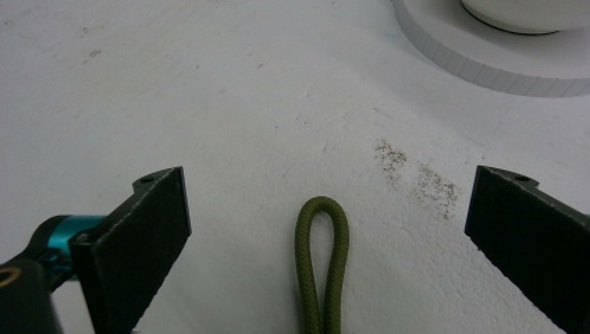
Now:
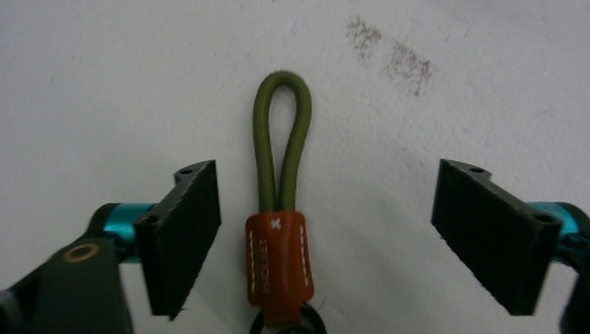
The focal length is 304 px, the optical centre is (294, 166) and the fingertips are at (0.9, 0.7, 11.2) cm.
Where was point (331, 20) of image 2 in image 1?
[359, 142]
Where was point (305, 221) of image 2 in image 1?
out of view
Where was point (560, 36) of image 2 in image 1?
[569, 161]
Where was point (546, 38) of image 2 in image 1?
[556, 162]
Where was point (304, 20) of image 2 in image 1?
[334, 142]
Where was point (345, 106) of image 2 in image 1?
[380, 229]
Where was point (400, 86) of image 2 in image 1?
[429, 209]
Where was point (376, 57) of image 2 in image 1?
[404, 180]
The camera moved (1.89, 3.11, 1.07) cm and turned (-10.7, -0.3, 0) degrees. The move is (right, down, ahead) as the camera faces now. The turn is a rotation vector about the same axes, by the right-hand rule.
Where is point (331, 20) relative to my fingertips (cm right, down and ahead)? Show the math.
In image 1: (359, 142)
Lens distortion: small
Corrected for the turn = (359, 142) rotated by (10.7, 0.3, 0) degrees = (363, 83)
Shift in y = 83 − 20 = 63 px
Pixels from centre = 83 − 166 = -83 px
Depth = (focal length × move down − pixels from centre × move ahead) / shift = (304 × 3.11 − (-83) × 1.07) / 63 = (945.44 − (-88.81)) / 63 = 1034.25 / 63 = 16.4 cm
Right of the camera = (x − centre x) × depth / focal length = (331 − 294) × 16.4 / 304 = 2.0 cm
Down from the camera = (y − centre y) × depth / focal length = (20 − 166) × 16.4 / 304 = -7.9 cm
From the fingertips = (right, down, depth) − fingertips = (2.0, -7.9, 16.4) − (0.9, 0.7, 11.2) = (1.1, -8.6, 5.2) cm
Would the fingertips close on that exact spot? no
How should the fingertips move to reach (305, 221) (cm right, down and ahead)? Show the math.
In image 1: out of view, so can't triangulate
Depth by eye ≈ 12.4 cm
Right of the camera = (x − centre x) × depth / focal length = (305 − 294) × 12.4 / 304 = 0.4 cm
Down from the camera = (y − centre y) × depth / focal length = (221 − 166) × 12.4 / 304 = 2.2 cm
From the fingertips = (right, down, depth) − fingertips = (0.4, 2.2, 12.4) − (0.9, 0.7, 11.2) = (-0.5, 1.5, 1.2) cm
Would the fingertips close on that exact spot? no
